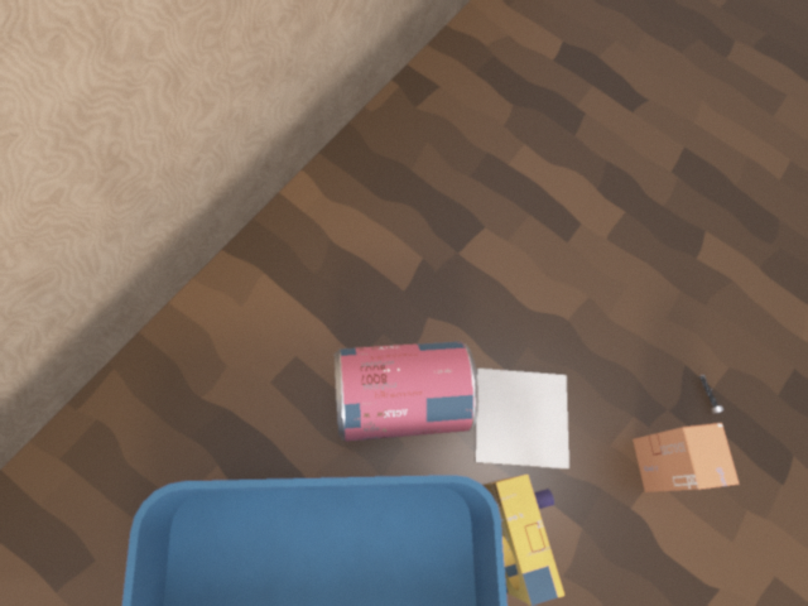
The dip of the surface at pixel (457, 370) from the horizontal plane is 9 deg.
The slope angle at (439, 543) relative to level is 0 deg.
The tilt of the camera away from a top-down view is 20 deg.
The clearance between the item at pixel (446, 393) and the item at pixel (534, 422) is 1.2 centimeters.
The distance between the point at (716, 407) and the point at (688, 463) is 11.9 centimeters.
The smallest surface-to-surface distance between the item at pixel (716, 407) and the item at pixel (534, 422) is 12.8 centimeters.
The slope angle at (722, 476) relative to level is 0 deg.
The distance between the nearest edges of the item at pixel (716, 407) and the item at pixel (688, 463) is 5.0 centimeters.
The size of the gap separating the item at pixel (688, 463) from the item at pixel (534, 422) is 6.1 centimeters.
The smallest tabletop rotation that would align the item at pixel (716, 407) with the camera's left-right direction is 73 deg.
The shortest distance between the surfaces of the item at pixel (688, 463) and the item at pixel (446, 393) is 15.2 centimeters.
